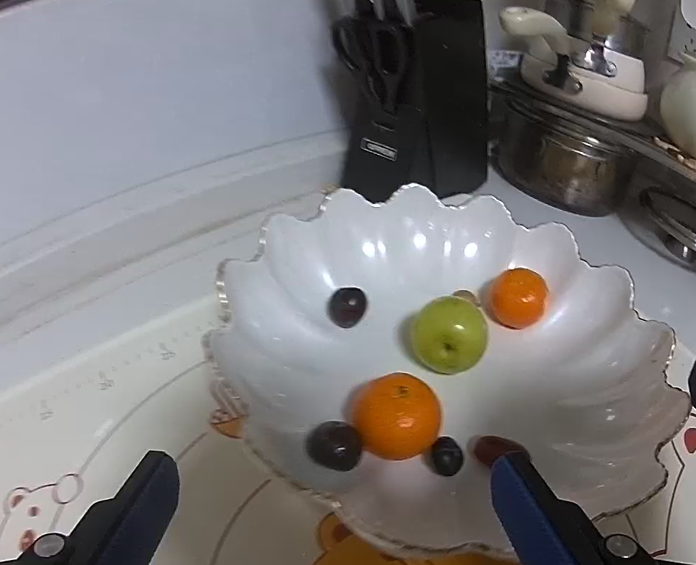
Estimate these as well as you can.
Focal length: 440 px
**I need to know which is nearer the camera, the spot at pixel (12,84) or the spot at pixel (560,539).**
the spot at pixel (560,539)

**does the camera sit more than 48 centimeters from the spot at pixel (637,521)
Reply YES or NO.**
NO

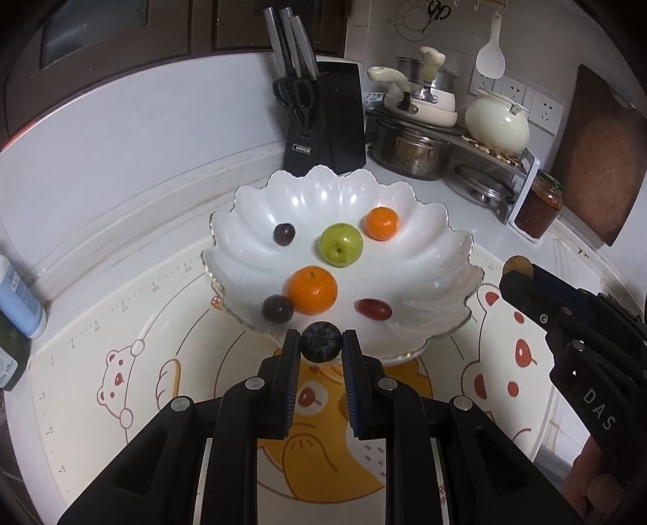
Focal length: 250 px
**I need to know which is nearer the camera, the spot at pixel (170,147) or the spot at pixel (311,328).**
the spot at pixel (311,328)

**does the camera sit more than 18 centimeters from the spot at pixel (284,258)
Reply YES or NO.**
YES

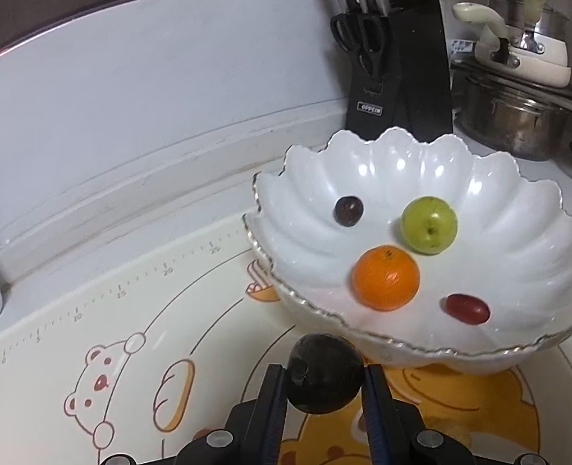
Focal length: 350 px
**I need to know which is nearer the camera, the spot at pixel (158,174) or the spot at pixel (108,319).**
the spot at pixel (108,319)

**does the camera sit more than 60 centimeters from the spot at pixel (396,192)
Reply YES or NO.**
NO

